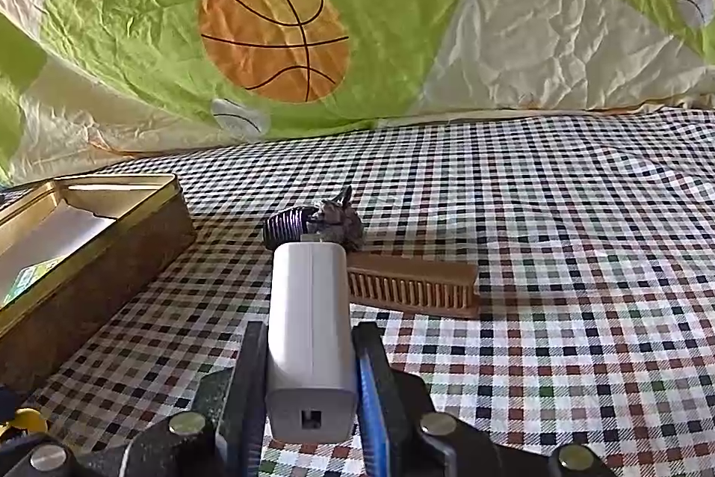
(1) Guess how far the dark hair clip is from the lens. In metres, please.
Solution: Around 0.261 meters.
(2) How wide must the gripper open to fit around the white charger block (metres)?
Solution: Around 0.020 meters.
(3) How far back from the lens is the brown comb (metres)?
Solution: Around 0.225 meters.
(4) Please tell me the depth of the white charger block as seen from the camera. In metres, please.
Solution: Around 0.105 meters.
